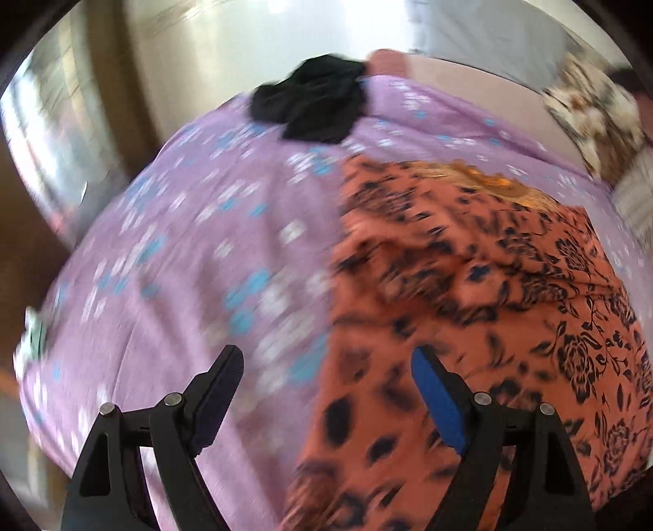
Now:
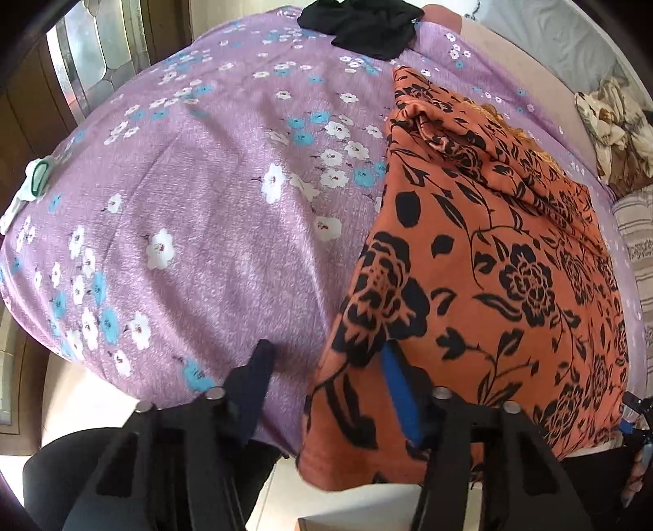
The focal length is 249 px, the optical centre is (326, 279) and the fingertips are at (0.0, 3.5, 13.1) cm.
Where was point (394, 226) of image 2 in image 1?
[324, 447]
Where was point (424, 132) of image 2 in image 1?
[375, 264]
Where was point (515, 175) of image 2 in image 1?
[497, 273]
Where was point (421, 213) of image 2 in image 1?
[357, 422]
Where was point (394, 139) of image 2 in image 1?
[337, 298]
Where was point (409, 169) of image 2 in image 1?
[348, 354]
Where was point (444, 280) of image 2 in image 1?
[386, 477]
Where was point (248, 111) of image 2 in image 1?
[189, 290]
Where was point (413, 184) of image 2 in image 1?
[350, 380]
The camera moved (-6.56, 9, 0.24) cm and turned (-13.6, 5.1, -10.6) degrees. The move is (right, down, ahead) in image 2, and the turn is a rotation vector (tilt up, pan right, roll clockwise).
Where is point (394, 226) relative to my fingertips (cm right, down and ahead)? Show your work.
Same point in image 1: (324, 447)
Lens distortion: too large to triangulate
Depth by eye: about 14.1 cm
Right of the camera: about 4.0 cm
Down from the camera: about -3.1 cm
Offset = (right, down, depth) - fingertips = (4.0, -3.1, 14.1) - (0.0, 3.5, 13.1) = (4.0, -6.6, 1.0) cm
Between the fingers? no
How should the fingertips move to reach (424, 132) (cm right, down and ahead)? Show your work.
Same point in image 1: (375, 264)
Lens distortion: too large to triangulate
Depth by eye: about 19.6 cm
Right of the camera: about 9.4 cm
Down from the camera: about -14.2 cm
Offset = (right, down, depth) - fingertips = (9.4, -14.2, 19.6) - (0.0, 3.5, 13.1) = (9.4, -17.7, 6.5) cm
Between the fingers? no
